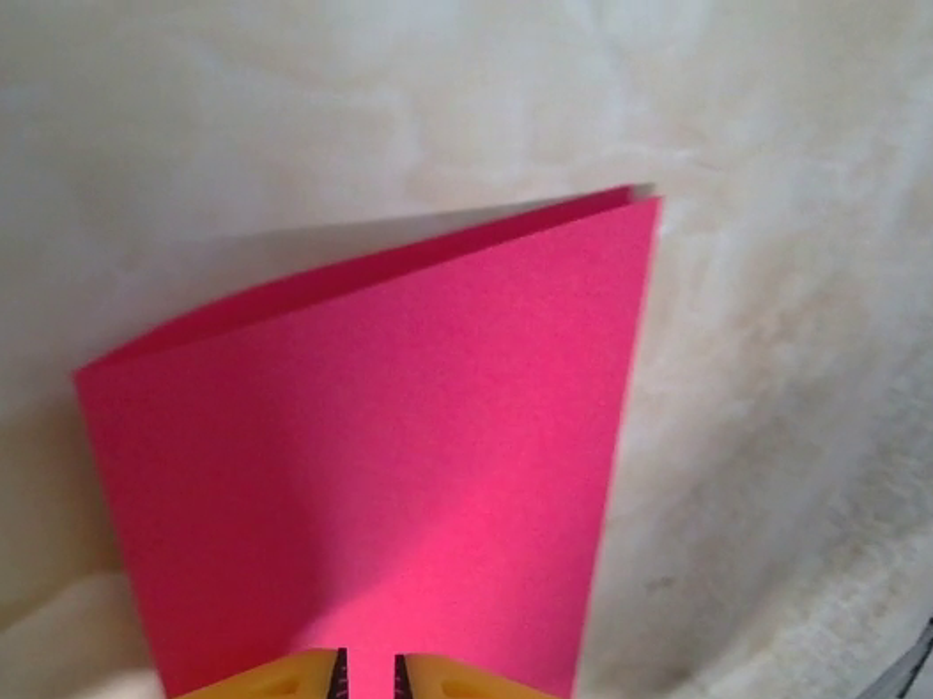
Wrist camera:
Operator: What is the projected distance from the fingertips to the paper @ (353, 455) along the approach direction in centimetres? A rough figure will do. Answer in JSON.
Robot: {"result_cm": 2}
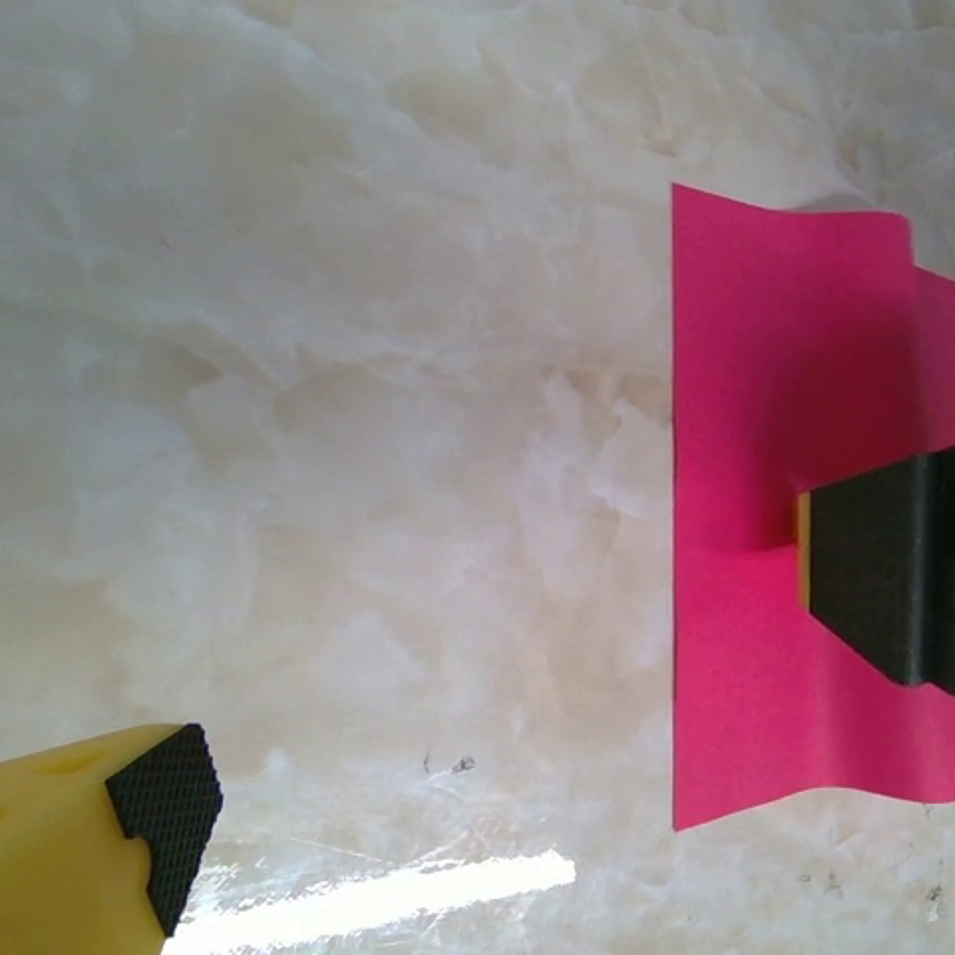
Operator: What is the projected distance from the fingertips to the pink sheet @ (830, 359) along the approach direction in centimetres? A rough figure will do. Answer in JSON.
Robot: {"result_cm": 19}
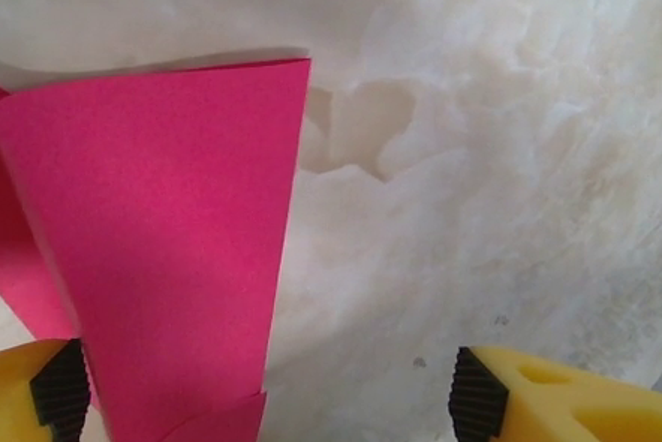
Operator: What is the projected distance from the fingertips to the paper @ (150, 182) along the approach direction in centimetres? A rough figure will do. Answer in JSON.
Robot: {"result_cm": 3}
